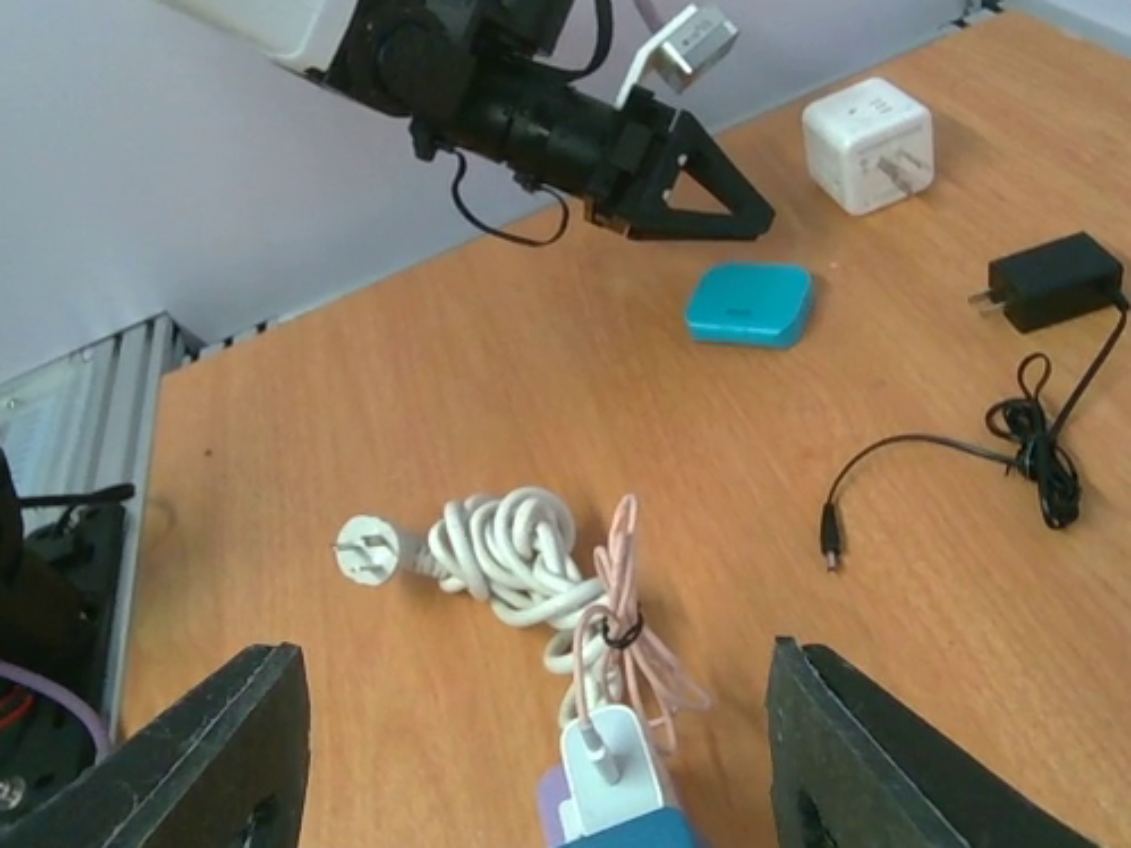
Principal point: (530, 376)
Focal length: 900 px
<question>What is the position of the black adapter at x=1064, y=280 expressed in the camera frame? Axes: x right, y down, z forward. Answer in inches.</question>
<answer>10.1, -1.8, 16.7</answer>
<question>Write the position of the white cube socket relative to the camera as x, y, z, in inches, using the axes x right, y down, z forward.</question>
<answer>7.6, -5.5, 20.0</answer>
